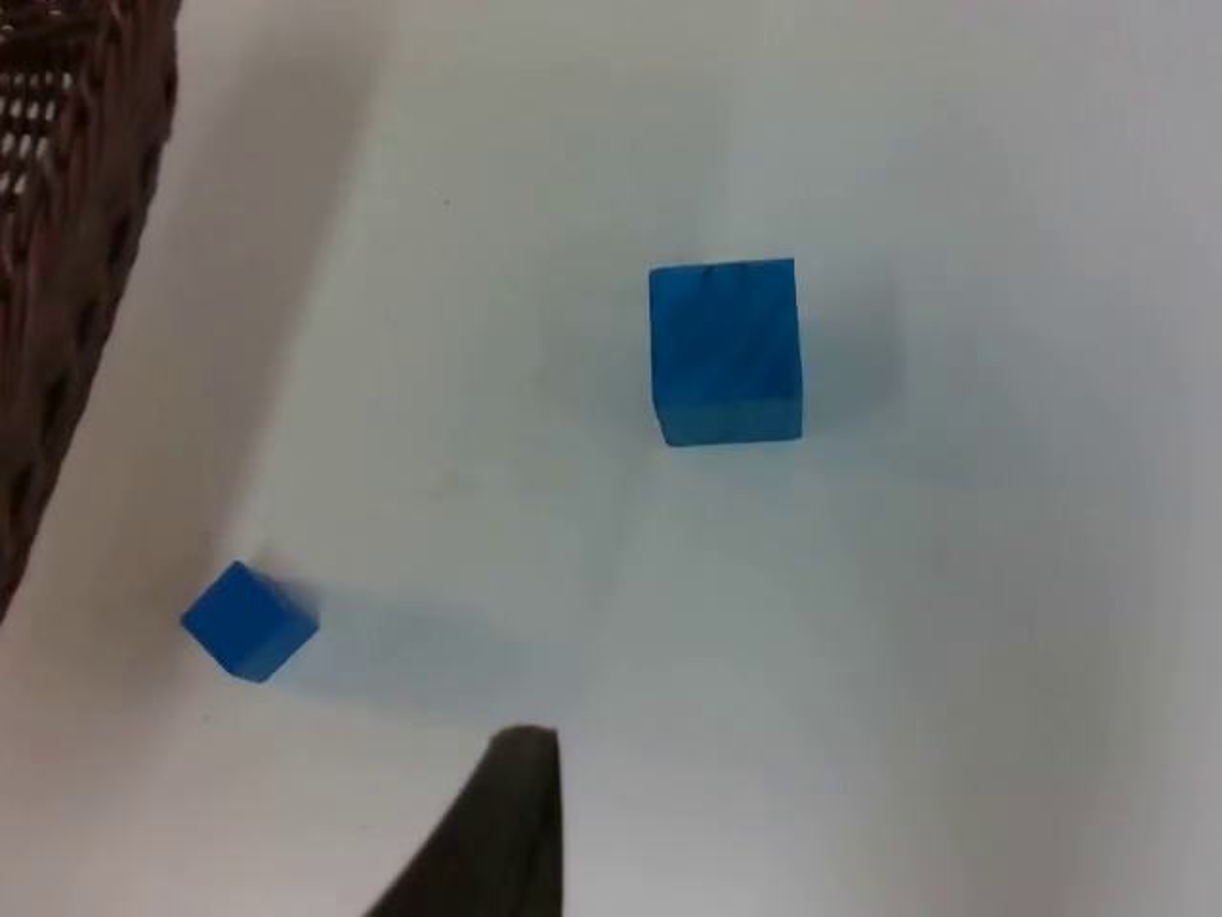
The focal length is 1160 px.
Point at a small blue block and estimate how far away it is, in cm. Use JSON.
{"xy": [722, 319], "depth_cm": 38.6}
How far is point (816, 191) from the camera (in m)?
0.45
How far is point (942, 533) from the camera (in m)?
0.41
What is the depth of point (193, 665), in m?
0.43
